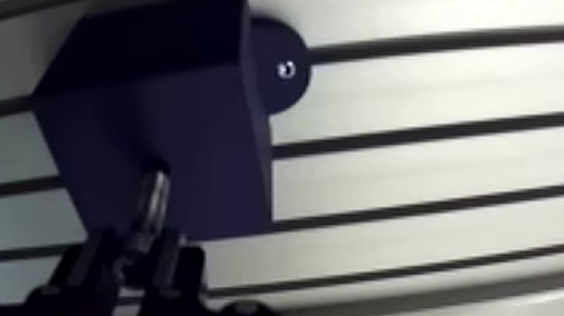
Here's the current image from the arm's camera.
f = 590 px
Please report the distance between the lens and point (318, 56). Answer in millimetres. Answer: 269 mm.
What is the depth value of point (133, 8) in millimetres? Answer: 241 mm.
Could you check if point (141, 93) is closer to the camera than 86 mm? (yes/no) Answer: No.
Depth of point (493, 196) from the viewer in millimetres? Answer: 322 mm.
How far off is point (484, 36) from whoever took this picture in millimetres? Answer: 265 mm.
Could you estimate how far point (14, 273) is from the camera in millimetres? Answer: 340 mm.
Checking: how far is point (154, 225) from my camera right now in millimetres? Answer: 182 mm.
